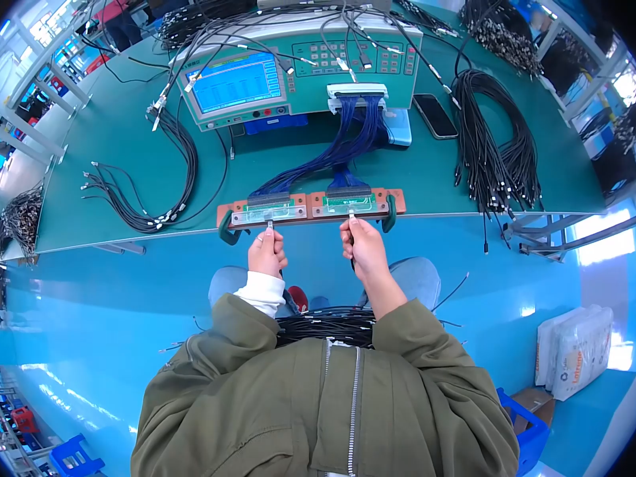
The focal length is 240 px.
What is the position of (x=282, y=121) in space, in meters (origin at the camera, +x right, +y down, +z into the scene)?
(-0.076, -0.258, 0.488)

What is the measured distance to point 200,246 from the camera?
118.1cm

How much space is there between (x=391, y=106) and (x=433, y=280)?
1.406ft

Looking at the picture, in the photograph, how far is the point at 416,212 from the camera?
0.450 m

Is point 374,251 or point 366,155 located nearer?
point 374,251

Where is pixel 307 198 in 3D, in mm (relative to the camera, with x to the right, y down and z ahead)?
(-18, -74, 449)

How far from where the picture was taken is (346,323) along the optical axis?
19.11 inches

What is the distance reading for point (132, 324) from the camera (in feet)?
4.307

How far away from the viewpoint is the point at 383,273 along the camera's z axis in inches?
14.90

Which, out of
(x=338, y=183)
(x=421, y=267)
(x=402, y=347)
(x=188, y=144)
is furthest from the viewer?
(x=421, y=267)

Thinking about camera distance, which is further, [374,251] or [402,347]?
[374,251]

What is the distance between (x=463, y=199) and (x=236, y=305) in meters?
0.495

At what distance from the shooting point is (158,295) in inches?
50.90

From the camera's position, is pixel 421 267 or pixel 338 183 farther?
pixel 421 267

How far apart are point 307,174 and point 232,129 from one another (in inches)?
8.77

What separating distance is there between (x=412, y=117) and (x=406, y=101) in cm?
12.9

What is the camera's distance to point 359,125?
0.382 meters

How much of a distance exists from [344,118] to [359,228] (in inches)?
7.40

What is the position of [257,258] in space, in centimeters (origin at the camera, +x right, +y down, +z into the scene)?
(-10.1, 3.3, 39.5)

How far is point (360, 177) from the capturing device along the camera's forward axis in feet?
1.488

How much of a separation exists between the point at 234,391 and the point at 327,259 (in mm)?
965

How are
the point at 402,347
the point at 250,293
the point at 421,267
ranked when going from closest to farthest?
the point at 402,347 < the point at 250,293 < the point at 421,267

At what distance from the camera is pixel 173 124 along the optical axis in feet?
1.698
